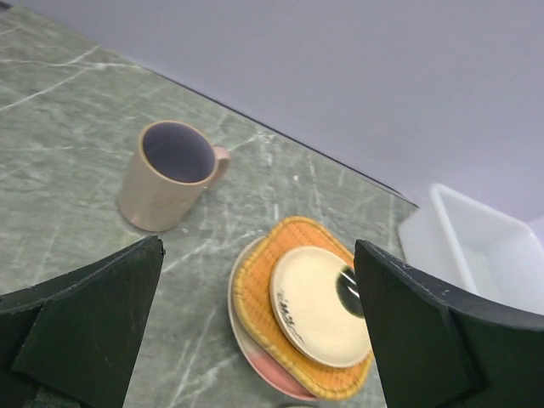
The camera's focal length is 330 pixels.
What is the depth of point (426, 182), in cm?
77.9
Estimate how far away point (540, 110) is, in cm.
59.7
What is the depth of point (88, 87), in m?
0.479
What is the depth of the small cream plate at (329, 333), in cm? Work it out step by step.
Actual span ≈ 14.7 cm
Edges: (298, 248), (334, 366)
Span in pixels = √((334 - 298)² + (366 - 248)²) = 123 px
Depth = focal length × actual span / span in pixels = 330 × 14.7 / 123 = 39.4 cm
